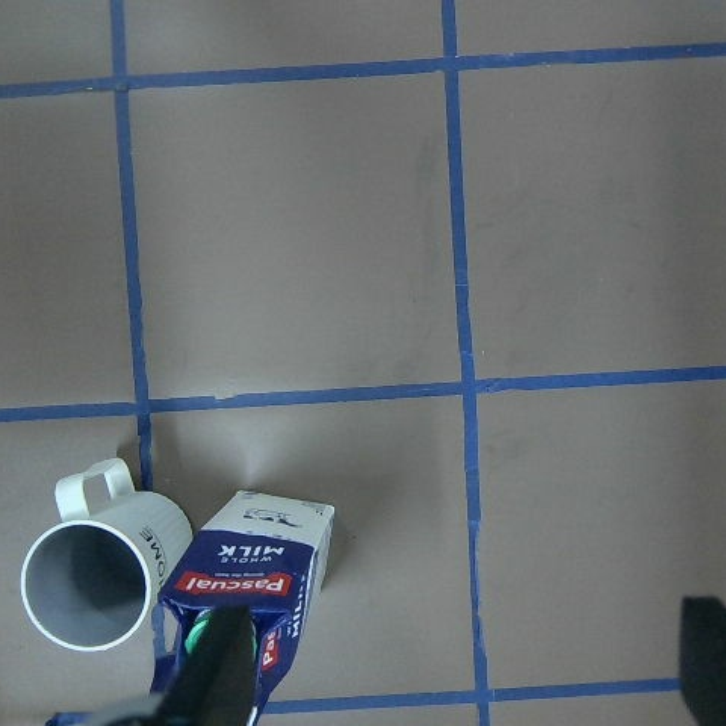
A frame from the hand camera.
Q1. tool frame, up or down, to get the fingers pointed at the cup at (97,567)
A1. Move down.

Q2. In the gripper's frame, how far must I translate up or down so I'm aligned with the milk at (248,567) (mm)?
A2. Shift 80 millimetres down.

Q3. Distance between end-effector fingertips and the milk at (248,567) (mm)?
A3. The gap is 255 millimetres.

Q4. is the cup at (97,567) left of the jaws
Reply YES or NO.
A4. YES

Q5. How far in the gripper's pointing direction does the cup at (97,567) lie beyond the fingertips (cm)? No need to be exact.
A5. Close to 34 centimetres.

